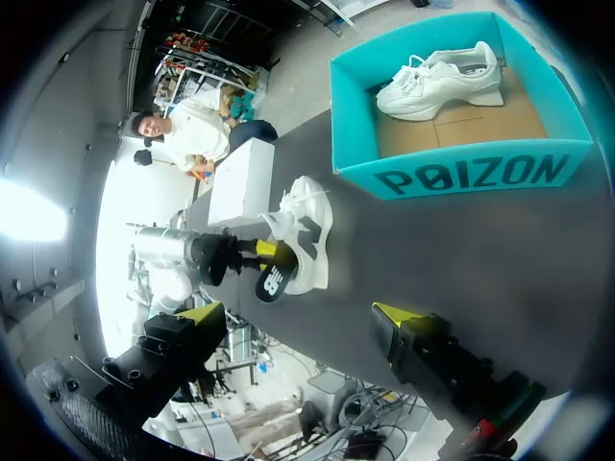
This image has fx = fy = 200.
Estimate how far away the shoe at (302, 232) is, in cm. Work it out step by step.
True size ≈ 24.2 cm
Edges: (289, 191), (320, 288)
Size in the image = √((320 - 289)² + (288 - 191)²) = 102 px
Distance from the camera = focal length · true size / size in the image = 200 · 24.2 / 102 = 47.5 cm
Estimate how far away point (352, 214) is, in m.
0.437
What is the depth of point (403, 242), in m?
0.344
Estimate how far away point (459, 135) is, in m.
0.253
